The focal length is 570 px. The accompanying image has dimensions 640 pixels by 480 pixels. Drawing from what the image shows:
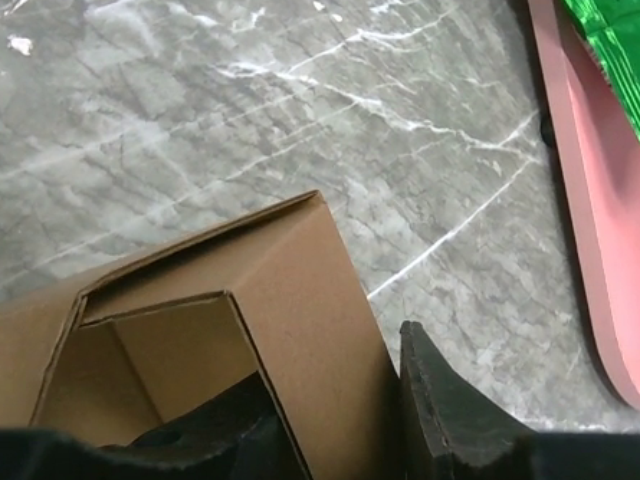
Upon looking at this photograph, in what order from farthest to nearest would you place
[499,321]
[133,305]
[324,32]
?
[499,321], [324,32], [133,305]

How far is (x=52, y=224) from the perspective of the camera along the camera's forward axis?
0.629 ft

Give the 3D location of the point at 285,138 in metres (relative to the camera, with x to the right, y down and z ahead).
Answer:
(-0.014, -0.042, 0.242)

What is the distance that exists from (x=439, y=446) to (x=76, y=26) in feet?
0.63

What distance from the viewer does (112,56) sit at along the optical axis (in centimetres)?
20.8

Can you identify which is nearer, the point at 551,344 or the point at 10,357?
the point at 10,357

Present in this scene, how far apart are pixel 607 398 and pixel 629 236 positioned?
0.367 feet

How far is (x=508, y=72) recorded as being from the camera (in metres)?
0.33

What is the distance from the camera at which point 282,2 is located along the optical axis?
247 millimetres

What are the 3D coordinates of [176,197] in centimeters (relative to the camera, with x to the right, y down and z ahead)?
(-5.2, -1.5, 21.4)

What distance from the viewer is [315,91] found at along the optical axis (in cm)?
25.2

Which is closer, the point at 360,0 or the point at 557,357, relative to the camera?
the point at 360,0

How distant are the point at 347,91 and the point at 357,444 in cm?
18.9

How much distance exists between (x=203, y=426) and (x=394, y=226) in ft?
0.65

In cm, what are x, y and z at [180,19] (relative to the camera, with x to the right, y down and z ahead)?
(-5.2, -8.3, 22.2)

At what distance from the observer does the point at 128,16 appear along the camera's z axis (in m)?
0.21

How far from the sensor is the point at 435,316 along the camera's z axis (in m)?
0.28

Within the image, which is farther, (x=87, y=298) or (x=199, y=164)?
(x=199, y=164)

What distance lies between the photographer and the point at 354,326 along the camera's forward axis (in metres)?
0.12

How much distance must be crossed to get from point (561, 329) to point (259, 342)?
29.6 centimetres

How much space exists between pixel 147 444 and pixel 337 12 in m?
0.23

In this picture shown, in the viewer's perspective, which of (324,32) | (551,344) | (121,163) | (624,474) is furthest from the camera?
(551,344)

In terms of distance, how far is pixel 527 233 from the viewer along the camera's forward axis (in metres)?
0.33
